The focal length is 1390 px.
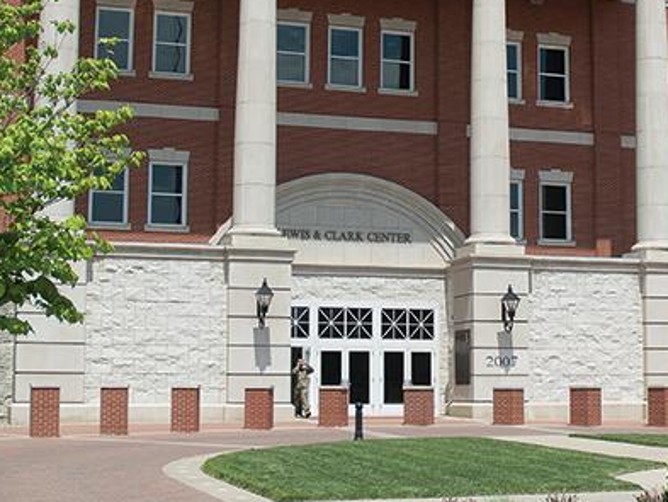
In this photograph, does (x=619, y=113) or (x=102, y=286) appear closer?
(x=102, y=286)

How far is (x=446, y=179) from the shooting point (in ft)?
145

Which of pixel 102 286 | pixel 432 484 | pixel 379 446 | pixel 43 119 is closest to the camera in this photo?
pixel 43 119

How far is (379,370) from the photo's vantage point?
42166 millimetres

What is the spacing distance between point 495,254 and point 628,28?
36.6 feet

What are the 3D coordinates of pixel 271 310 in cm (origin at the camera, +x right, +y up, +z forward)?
(-169, -161, 3820)

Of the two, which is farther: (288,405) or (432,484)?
(288,405)

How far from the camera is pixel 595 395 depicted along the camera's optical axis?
1502 inches

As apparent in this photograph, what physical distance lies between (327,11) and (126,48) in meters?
6.50

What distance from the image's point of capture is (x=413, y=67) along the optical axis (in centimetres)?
4478

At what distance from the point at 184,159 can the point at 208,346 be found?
6.74 metres

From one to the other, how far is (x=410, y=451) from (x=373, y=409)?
1675 cm

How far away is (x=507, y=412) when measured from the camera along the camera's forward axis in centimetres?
3813

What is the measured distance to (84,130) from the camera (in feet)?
30.2

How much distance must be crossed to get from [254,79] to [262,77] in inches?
10.0

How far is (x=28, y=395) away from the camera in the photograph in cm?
3749

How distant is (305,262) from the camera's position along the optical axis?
1639 inches

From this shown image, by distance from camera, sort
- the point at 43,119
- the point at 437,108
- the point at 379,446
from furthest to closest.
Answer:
the point at 437,108 → the point at 379,446 → the point at 43,119

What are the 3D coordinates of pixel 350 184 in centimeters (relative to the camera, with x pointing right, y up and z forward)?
(55, 209, 4352)

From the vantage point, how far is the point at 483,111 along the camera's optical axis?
4139cm

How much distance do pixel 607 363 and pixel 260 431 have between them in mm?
12591

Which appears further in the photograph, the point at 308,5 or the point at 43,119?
the point at 308,5

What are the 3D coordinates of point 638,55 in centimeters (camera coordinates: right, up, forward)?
(965, 620, 4329)
